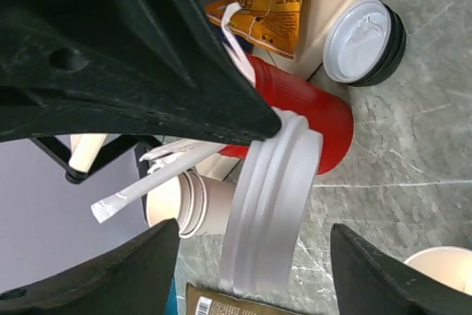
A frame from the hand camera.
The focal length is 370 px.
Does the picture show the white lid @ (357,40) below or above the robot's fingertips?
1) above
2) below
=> 1) above
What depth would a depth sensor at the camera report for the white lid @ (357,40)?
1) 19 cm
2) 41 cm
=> 2) 41 cm
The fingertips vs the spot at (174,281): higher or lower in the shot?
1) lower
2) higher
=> 2) higher
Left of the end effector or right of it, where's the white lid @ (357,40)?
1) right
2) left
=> 1) right
